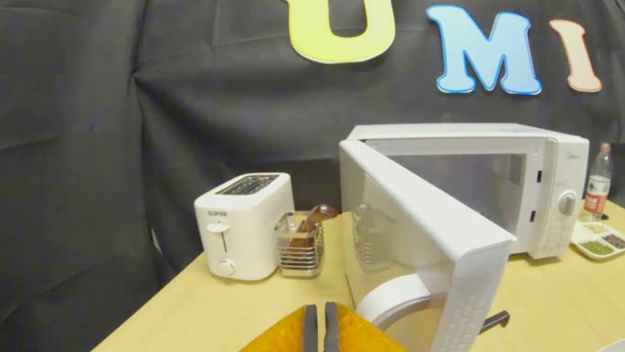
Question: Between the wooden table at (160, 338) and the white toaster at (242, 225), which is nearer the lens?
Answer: wooden table

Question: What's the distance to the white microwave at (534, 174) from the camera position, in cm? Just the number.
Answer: 39.5

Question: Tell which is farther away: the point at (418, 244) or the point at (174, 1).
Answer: point at (174, 1)

